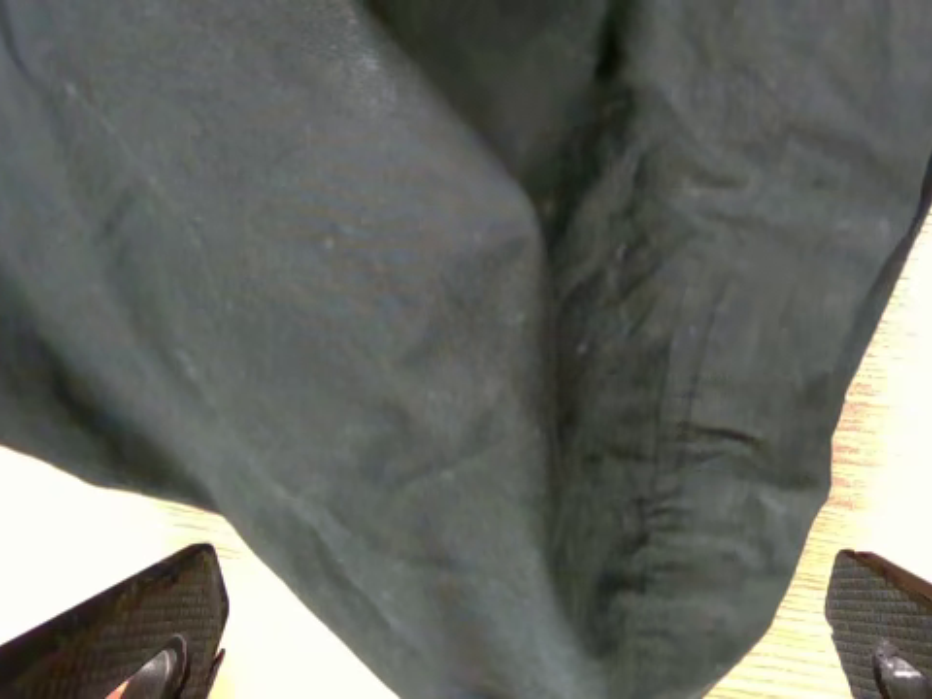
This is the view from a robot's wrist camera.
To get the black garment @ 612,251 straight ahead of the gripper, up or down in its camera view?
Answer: up
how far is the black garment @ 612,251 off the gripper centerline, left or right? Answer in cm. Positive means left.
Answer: -2.1
